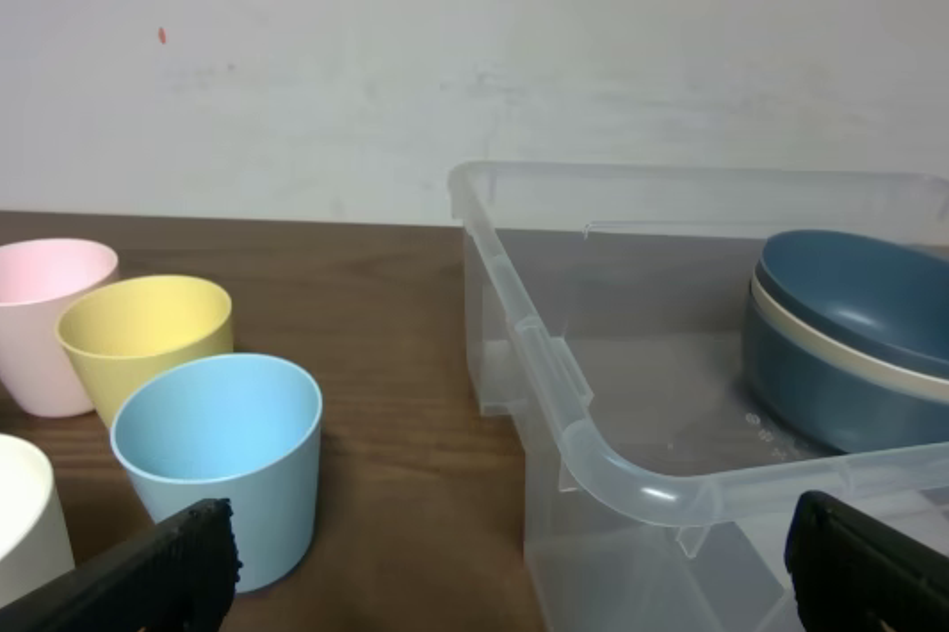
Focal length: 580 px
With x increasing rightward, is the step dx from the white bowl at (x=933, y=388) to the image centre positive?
no
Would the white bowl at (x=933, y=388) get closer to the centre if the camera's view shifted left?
no
